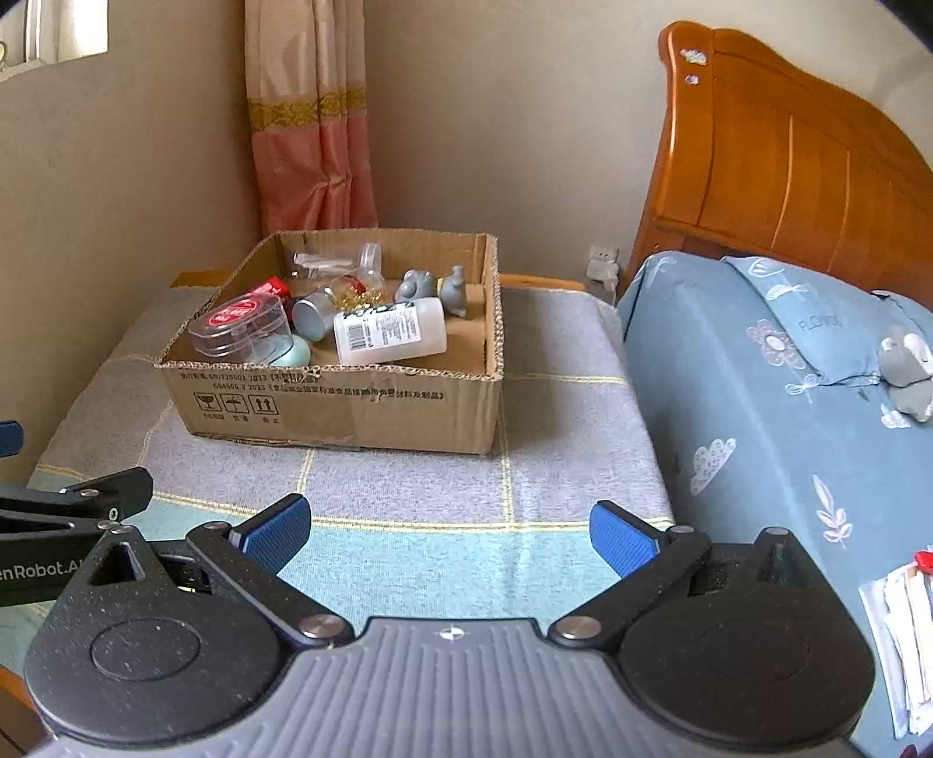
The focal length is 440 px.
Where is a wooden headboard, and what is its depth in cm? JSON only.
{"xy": [772, 161], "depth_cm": 71.6}
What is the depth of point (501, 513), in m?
0.28
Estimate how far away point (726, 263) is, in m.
0.88
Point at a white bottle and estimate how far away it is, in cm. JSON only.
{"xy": [400, 330], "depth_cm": 31.0}
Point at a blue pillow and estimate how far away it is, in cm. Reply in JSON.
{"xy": [802, 295], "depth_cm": 67.0}
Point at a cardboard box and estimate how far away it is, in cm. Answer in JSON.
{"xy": [435, 401], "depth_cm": 27.2}
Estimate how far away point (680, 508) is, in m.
0.68
